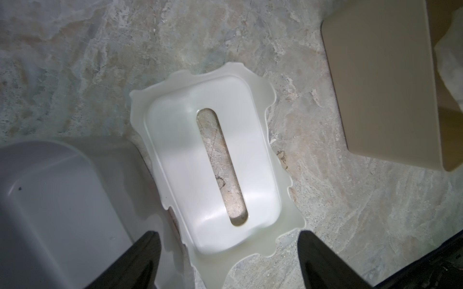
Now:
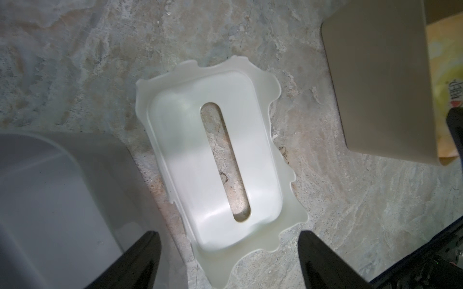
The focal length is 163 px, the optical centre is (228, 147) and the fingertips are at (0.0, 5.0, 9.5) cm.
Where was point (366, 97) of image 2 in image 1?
[368, 101]
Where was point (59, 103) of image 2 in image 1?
[61, 112]
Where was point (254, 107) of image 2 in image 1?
[251, 112]
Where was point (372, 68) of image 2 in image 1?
[374, 71]
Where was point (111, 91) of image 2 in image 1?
[109, 99]
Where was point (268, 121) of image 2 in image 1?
[265, 125]
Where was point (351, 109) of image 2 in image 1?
[352, 112]
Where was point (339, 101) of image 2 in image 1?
[341, 104]
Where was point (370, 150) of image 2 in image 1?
[373, 153]
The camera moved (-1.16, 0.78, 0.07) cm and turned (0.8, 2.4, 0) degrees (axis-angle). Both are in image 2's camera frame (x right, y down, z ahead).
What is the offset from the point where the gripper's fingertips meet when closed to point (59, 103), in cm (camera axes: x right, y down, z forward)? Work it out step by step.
In image 1: (61, 112)
Lens distortion: small
With the camera's turn undone = (61, 112) rotated by (-0.8, -2.4, 0) degrees = (47, 113)
Parallax in x = 47 - 59 = -12 px
Pixels from centre = 47 - 228 = -181 px
Depth = (focal length * move right - pixels from centre * move ahead) / parallax = (163 * (-1.16) - (-181) * 0.07) / (-12) = (-189.08 - (-12.67)) / (-12) = -176.41 / (-12) = 14.7 cm
Right of the camera ≈ -15.3 cm
Down from the camera ≈ -3.8 cm
Offset = (right, down, depth) - fingertips = (-15.3, -3.8, 14.7) - (0.0, 5.0, 9.5) = (-15.3, -8.8, 5.2) cm
Is that point where the fingertips would close? no
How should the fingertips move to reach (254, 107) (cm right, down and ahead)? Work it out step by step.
In image 1: (251, 112)
Lens distortion: small
With the camera's turn undone = (251, 112) rotated by (-0.8, -2.4, 0) degrees = (244, 115)
Parallax in x = 244 - 254 = -10 px
Pixels from centre = 244 - 228 = 16 px
Depth = (focal length * move right - pixels from centre * move ahead) / parallax = (163 * (-1.16) - 16 * 0.07) / (-10) = (-189.08 - 1.12) / (-10) = -190.2 / (-10) = 19.0 cm
Right of the camera ≈ 3.1 cm
Down from the camera ≈ -4.4 cm
Offset = (right, down, depth) - fingertips = (3.1, -4.4, 19.0) - (0.0, 5.0, 9.5) = (3.1, -9.4, 9.5) cm
Is that point where the fingertips would close? no
